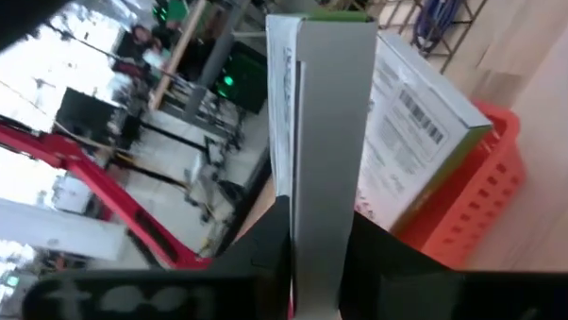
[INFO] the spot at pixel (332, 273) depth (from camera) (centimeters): 8
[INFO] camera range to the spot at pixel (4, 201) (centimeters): 332
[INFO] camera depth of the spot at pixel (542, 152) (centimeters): 16
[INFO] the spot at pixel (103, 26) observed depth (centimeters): 287
